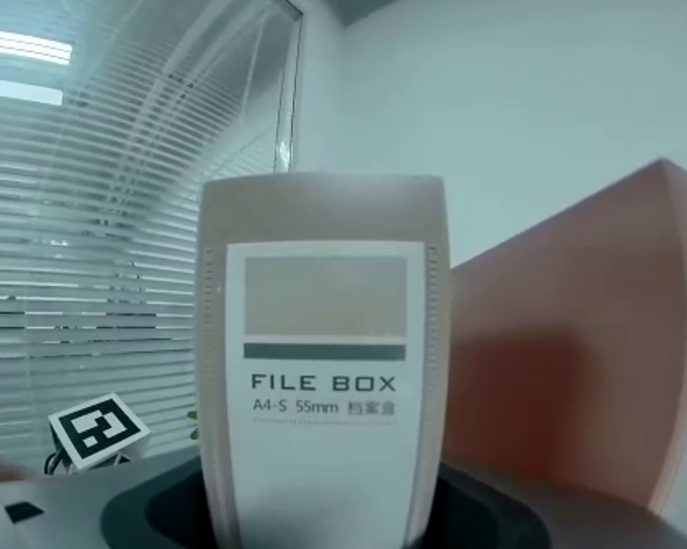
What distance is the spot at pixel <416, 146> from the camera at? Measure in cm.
73.5
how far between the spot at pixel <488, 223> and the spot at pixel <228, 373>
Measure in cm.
73.8
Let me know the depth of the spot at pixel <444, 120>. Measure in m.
0.732
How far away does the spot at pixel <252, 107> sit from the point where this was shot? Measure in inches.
26.3
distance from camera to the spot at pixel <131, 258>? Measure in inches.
14.5
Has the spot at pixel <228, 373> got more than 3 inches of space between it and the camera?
no
